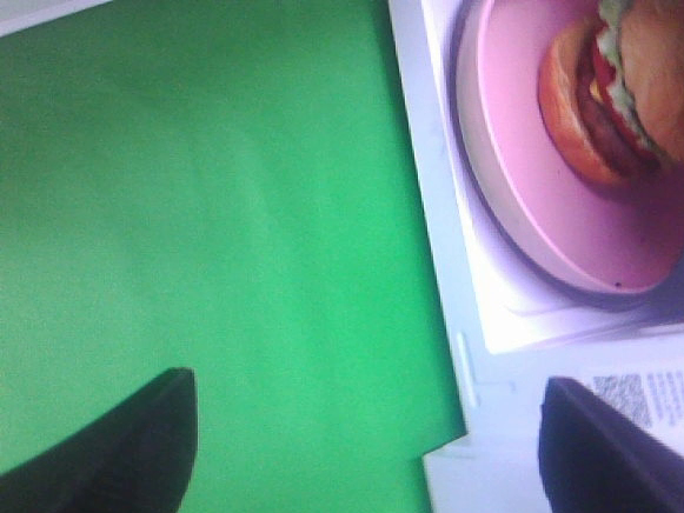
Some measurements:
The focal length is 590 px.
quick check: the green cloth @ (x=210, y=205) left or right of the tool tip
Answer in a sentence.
In the photo, the green cloth @ (x=210, y=205) is found to the left of the gripper.

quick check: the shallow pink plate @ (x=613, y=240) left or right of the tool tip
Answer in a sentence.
In the photo, the shallow pink plate @ (x=613, y=240) is found to the right of the gripper.

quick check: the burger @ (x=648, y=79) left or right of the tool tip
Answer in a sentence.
In the photo, the burger @ (x=648, y=79) is found to the right of the gripper.

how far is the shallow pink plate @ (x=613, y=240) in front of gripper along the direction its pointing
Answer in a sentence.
Ignoring sideways offset, the shallow pink plate @ (x=613, y=240) is ahead of the fingertips along the approach axis by 24.0 cm.

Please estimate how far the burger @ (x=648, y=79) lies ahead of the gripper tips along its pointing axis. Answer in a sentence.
The gripper's remaining advance to be level with the burger @ (x=648, y=79) is 22.1 cm.

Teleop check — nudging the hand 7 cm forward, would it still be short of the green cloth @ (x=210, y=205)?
yes

